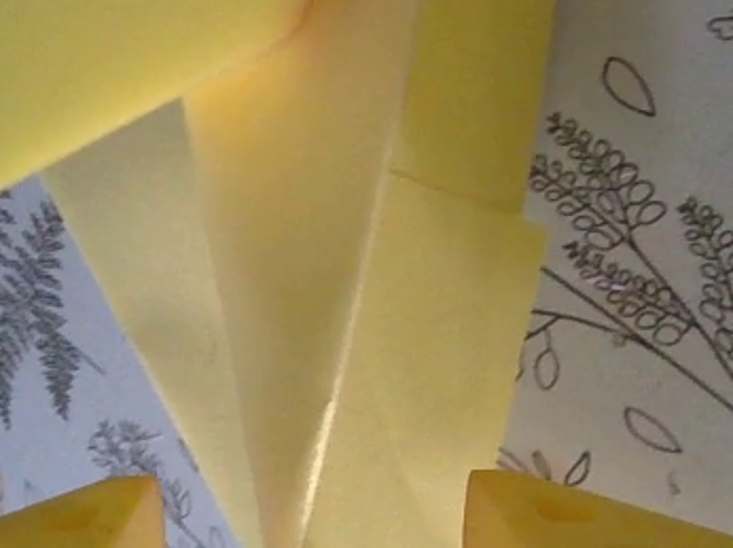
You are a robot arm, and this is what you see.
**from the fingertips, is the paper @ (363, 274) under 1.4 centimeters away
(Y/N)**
N

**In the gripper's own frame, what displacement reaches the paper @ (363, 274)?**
0.6 centimeters to the right; 2.3 centimeters up; 1.4 centimeters forward

